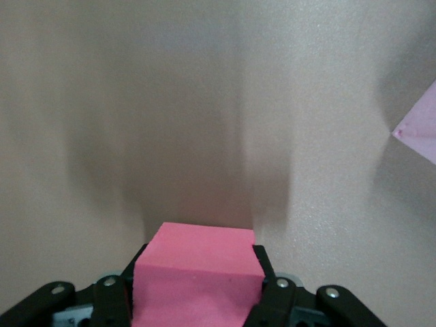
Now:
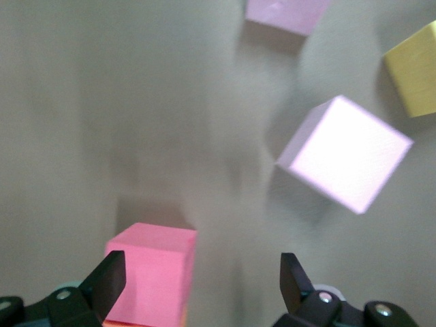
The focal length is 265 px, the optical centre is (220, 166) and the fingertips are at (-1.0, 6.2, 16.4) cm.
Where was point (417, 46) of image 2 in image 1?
out of view
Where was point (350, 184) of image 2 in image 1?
out of view
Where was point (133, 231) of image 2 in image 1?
[166, 237]
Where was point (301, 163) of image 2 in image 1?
out of view
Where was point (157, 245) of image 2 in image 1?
[209, 261]
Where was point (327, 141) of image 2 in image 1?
out of view
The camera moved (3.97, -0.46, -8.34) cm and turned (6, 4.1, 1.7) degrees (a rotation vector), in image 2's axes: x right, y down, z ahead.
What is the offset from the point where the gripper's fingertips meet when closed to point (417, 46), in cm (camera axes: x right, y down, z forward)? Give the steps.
Same point in image 1: out of view, so can't triangulate
Depth by eye ≈ 20.5 cm
Right of the camera ≈ 15.5 cm
Down from the camera ≈ -9.4 cm
Offset = (right, down, depth) − fingertips = (15.5, -9.4, 20.5) − (-1.0, 6.2, 16.4) = (16.5, -15.6, 4.1) cm
Between the fingers? no
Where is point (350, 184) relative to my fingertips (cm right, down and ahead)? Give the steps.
Same point in image 1: out of view, so can't triangulate
Depth by eye ≈ 18.2 cm
Right of the camera = (x − centre x) × depth / focal length = (350 − 220) × 18.2 / 265 = 8.9 cm
Down from the camera = (y − centre y) × depth / focal length = (184 − 166) × 18.2 / 265 = 1.2 cm
Offset = (right, down, depth) − fingertips = (8.9, 1.2, 18.2) − (-1.0, 6.2, 16.4) = (9.9, -5.0, 1.8) cm
Between the fingers? no
